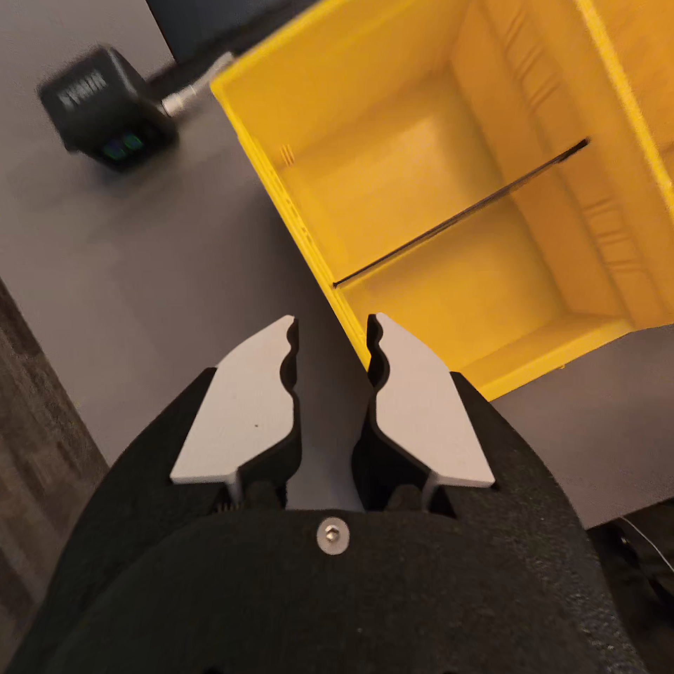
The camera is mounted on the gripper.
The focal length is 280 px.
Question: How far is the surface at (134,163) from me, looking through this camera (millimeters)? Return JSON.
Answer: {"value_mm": 275}

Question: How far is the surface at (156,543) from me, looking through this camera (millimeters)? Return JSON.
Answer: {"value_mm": 51}

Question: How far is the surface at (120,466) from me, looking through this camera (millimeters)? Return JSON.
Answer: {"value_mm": 64}

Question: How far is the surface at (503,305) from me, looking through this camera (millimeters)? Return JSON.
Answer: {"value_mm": 282}

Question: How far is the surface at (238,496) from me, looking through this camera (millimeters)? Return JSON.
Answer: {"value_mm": 64}

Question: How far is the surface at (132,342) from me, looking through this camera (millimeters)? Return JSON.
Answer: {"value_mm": 300}

